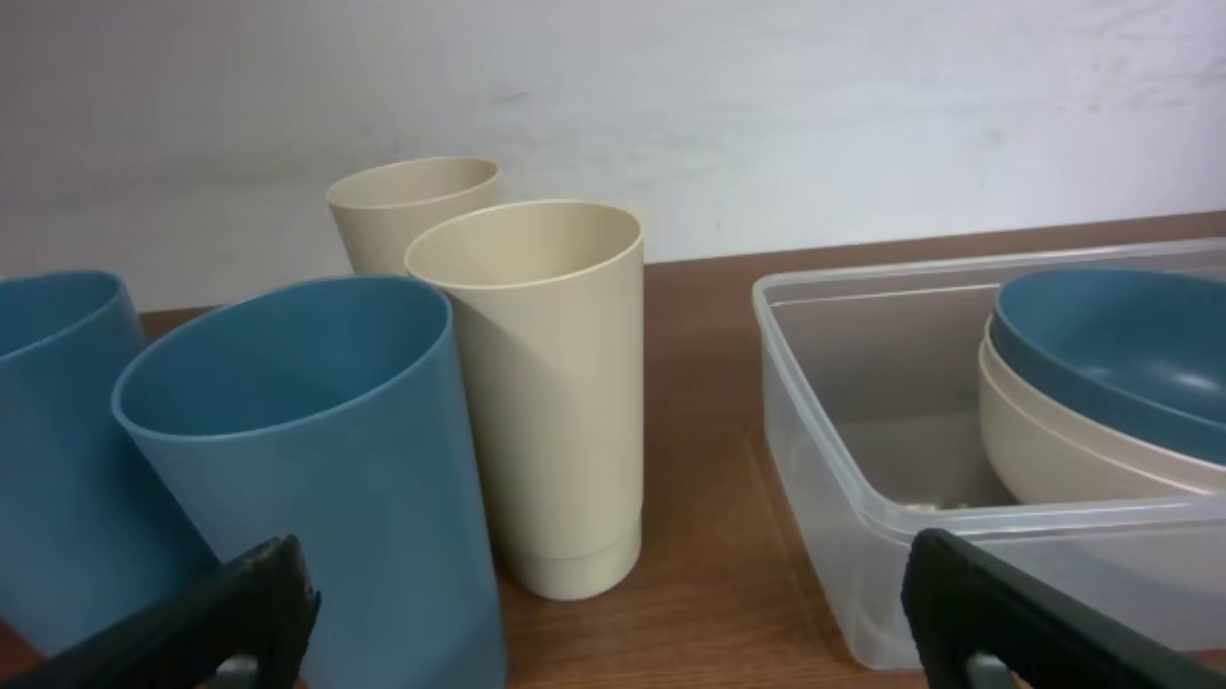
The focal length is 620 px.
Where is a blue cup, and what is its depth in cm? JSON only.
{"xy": [315, 477], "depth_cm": 16.5}
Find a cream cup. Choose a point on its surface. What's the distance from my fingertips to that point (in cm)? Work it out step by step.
Where the fingertips would meet: at (610, 566), depth ≈ 9.5 cm
Cream cup: at (546, 383), depth ≈ 22.8 cm
Forward = object depth - fingertip depth = 22.8 - 9.5 = 13.3 cm
Right of the fingertips ≈ -2.4 cm
Down from the fingertips ≈ -2.0 cm
Straight-line distance = √(forward² + right² + down²) = √(13.3² + (-2.4)² + (-2.0)²) = 13.7 cm
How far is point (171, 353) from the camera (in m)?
0.206
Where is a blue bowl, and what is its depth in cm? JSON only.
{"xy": [1123, 335], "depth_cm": 34.7}
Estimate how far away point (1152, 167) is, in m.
0.632
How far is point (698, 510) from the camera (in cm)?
33.7
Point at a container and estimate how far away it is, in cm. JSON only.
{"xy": [815, 400], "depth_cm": 25.7}
